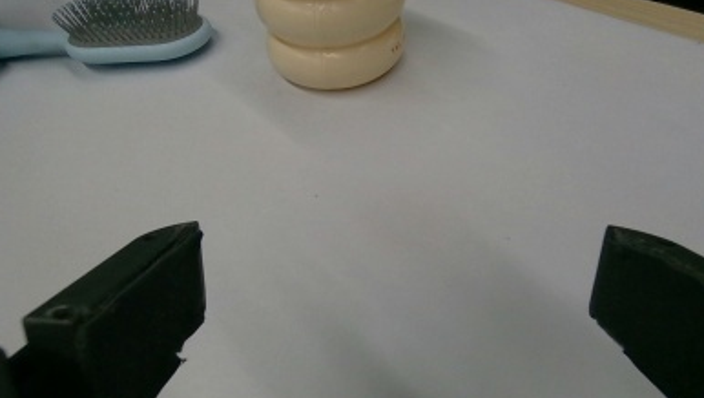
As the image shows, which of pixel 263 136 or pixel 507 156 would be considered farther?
pixel 263 136

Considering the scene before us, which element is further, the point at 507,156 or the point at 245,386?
the point at 507,156

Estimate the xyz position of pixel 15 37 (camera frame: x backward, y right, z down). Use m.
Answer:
(-0.348, -0.292, -0.140)

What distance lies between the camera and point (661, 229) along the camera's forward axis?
7.48 inches

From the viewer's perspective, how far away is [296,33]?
0.249 metres

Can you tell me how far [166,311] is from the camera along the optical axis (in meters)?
0.074

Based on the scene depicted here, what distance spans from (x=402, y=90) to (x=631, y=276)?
22.2 centimetres

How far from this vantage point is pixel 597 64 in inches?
11.08

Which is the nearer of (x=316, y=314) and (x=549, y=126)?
(x=316, y=314)

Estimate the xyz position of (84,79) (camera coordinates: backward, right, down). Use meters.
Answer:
(-0.325, -0.217, -0.097)

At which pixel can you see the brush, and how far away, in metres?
(126,26), 0.321 metres

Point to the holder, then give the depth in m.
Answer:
(331,30), 0.244 m

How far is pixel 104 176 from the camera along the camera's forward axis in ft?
0.819

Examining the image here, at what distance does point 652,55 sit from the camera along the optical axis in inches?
11.13

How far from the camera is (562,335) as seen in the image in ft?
0.533

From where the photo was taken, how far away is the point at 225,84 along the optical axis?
303 mm

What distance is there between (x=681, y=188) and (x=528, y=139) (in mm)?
81

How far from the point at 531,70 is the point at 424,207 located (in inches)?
5.95

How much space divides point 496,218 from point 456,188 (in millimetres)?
27
